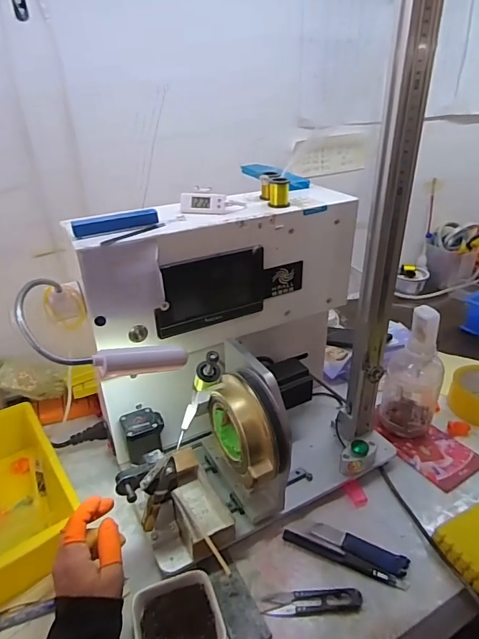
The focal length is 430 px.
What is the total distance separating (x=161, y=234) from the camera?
0.44 meters

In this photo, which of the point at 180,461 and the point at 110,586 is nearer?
the point at 110,586

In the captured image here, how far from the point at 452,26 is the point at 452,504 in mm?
910

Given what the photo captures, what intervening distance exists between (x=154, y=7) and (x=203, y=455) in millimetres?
651

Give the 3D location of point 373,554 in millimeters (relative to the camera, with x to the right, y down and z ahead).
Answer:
(152, 265, 485)

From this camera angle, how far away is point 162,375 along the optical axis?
570 millimetres

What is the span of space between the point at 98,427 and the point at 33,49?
51.3 cm

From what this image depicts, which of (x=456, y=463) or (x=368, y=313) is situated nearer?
(x=368, y=313)

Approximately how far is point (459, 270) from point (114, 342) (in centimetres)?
89.4

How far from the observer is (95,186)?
0.68 meters

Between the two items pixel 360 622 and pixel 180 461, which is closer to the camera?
pixel 360 622

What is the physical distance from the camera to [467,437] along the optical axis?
63.7 cm

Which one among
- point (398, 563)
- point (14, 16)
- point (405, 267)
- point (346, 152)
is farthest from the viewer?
point (405, 267)

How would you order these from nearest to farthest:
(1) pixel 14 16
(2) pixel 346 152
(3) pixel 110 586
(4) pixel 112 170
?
(3) pixel 110 586 < (1) pixel 14 16 < (4) pixel 112 170 < (2) pixel 346 152

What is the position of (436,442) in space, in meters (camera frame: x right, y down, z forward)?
(0.290, 0.181, 0.632)

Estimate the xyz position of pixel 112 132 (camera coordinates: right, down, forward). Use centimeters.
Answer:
(-19.6, -28.8, 66.3)

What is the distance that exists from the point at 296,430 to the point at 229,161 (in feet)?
1.55

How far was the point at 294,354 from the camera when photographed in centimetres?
68.0

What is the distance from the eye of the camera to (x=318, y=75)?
0.77 m

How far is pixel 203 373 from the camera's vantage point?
1.581 feet

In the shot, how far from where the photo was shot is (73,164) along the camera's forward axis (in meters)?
0.65

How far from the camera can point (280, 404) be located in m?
0.43

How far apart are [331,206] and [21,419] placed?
0.54 m
